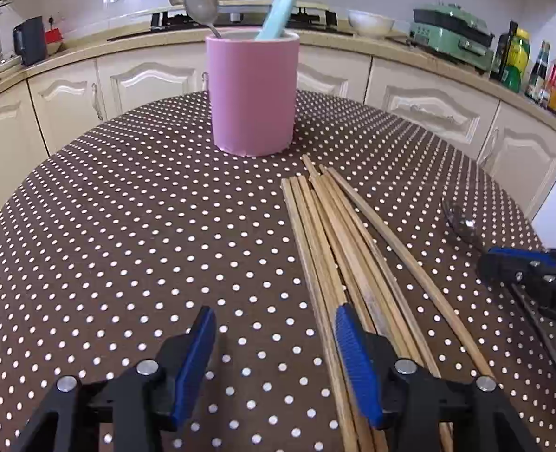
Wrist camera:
When you look at this photo, can you tell me which of the two, point <194, 308> or the chopsticks near <342, 254>, is positioned farther away from the camera that took it?
[1] point <194, 308>
[2] the chopsticks near <342, 254>
2
Would you say the pink holder near <254, 96> is behind the round table near <110, 231>, depth-wise, from the camera's view?
[1] No
[2] Yes
2
point <350, 282> further than 200 millimeters from cam
[1] Yes
[2] No
2
Hey, which is nearer the camera, point <483, 261> or point <404, 134>?
[1] point <404, 134>
[2] point <483, 261>
2
If I'm looking through this camera, how far away is point <75, 368>?
[1] 186 millimeters
[2] 35 millimeters
[3] 61 millimeters
[4] 106 millimeters
4
What's the distance from my viewpoint to point <294, 429>?
[1] 67 millimeters
[2] 100 millimeters
2
point <449, 313> further than 300 millimeters from cam
[1] No
[2] Yes
1
